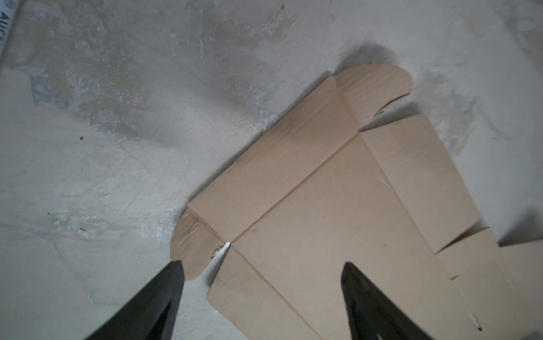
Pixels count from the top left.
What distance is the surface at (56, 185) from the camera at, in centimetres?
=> around 13.8 cm
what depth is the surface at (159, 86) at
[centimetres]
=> around 13.2 cm
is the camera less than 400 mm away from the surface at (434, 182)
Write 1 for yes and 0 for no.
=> 1
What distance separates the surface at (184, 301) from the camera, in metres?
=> around 0.171 m
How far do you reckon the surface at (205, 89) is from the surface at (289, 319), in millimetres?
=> around 213 mm
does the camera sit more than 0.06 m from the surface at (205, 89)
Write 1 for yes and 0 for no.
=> 1
